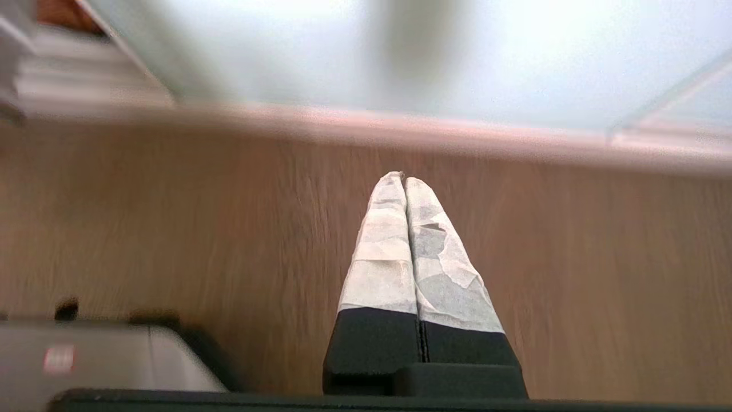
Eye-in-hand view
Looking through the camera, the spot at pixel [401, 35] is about 46.4 cm away.
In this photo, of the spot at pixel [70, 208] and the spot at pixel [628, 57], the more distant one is the spot at pixel [70, 208].
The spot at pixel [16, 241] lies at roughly 67.6 cm from the camera.
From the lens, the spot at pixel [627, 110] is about 57.6 cm away.
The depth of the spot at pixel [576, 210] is 72.9 cm.
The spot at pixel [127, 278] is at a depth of 66.8 cm.
